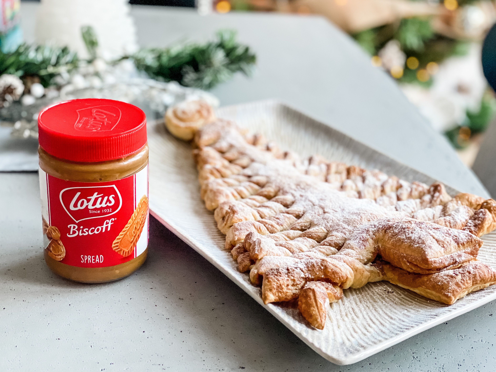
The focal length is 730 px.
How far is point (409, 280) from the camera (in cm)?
52.3
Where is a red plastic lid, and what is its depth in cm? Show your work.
Position in the image: (92, 130)
Endpoints: (38, 131), (146, 129)
Apparent span = sqrt((146 - 38)^2 + (131 - 129)^2) = 108 px
Real span ≈ 7.3 cm
Depth = focal length * real span / apparent span = 730 * 7.3 / 108 = 49.3 cm
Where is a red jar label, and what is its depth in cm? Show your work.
Position in the image: (95, 219)
Endpoints: (43, 221), (147, 217)
Apparent span = sqrt((147 - 43)^2 + (221 - 217)^2) = 104 px
Real span ≈ 7.3 cm
Depth = focal length * real span / apparent span = 730 * 7.3 / 104 = 51.2 cm
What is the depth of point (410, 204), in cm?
59.8
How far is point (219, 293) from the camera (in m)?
0.542
